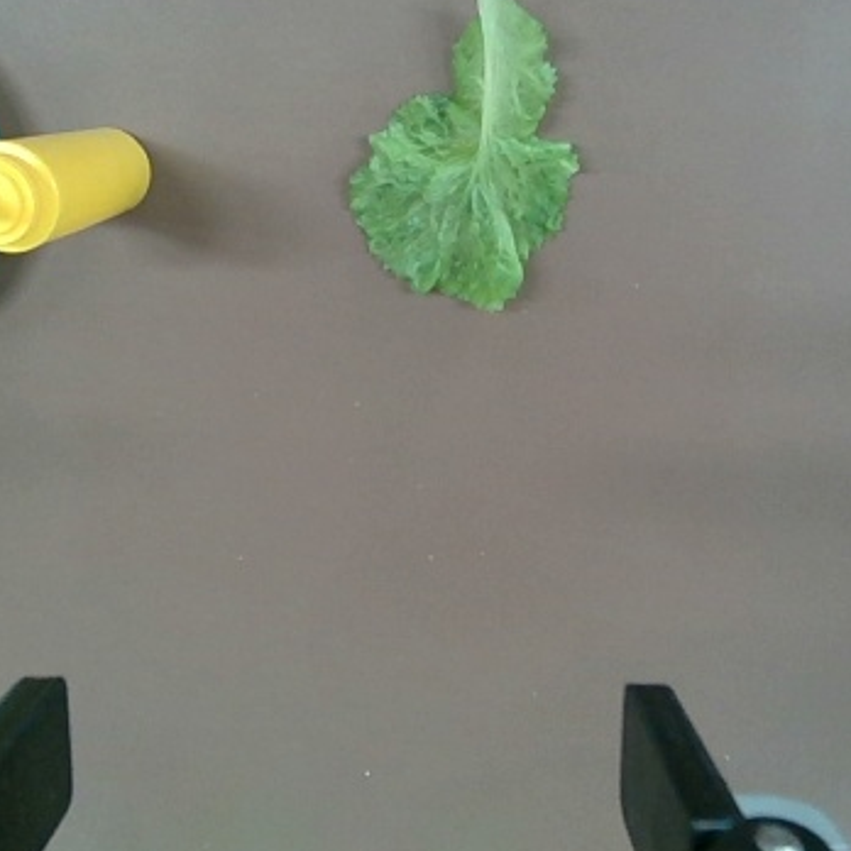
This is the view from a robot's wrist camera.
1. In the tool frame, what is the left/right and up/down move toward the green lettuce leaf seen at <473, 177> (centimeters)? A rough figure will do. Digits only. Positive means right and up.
(4, 12)
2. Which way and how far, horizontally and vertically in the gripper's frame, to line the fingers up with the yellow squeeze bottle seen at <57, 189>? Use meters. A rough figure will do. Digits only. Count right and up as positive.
(-0.14, 0.11)
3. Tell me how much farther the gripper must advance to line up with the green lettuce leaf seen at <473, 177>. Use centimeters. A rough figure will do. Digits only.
37
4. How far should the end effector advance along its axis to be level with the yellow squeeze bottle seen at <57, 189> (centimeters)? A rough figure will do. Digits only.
26
